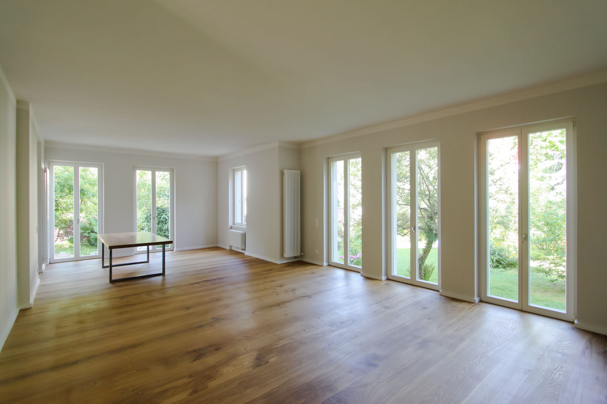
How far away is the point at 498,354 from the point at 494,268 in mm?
1496

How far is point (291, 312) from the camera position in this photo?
134 inches

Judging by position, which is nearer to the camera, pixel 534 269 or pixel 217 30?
pixel 217 30

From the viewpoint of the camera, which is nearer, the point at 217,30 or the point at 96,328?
the point at 217,30

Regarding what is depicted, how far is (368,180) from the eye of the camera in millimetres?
4988

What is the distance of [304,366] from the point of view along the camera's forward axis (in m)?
2.29

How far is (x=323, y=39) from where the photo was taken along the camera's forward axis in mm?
2219

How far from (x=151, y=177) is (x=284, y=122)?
4494 millimetres

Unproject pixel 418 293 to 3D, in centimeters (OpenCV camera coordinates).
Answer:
(161, 128, 409)

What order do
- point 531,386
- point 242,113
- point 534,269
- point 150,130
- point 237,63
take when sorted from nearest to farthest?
point 531,386, point 237,63, point 534,269, point 242,113, point 150,130

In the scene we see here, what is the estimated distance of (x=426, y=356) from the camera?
243 centimetres

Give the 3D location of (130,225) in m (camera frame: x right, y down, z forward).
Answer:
(-4.09, 0.56, 6.91)

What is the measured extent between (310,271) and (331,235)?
0.87m

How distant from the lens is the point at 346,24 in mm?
2037

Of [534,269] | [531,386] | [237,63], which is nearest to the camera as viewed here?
[531,386]

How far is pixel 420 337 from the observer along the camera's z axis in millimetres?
2764

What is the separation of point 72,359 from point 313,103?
351 cm

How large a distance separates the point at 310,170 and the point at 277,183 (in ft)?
2.44

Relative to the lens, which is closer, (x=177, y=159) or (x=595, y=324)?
(x=595, y=324)

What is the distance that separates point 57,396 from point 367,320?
8.65 ft

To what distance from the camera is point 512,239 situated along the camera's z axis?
11.6 feet

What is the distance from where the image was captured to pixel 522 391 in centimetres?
199

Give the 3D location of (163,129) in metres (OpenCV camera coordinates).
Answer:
(-2.43, -1.25, 5.08)
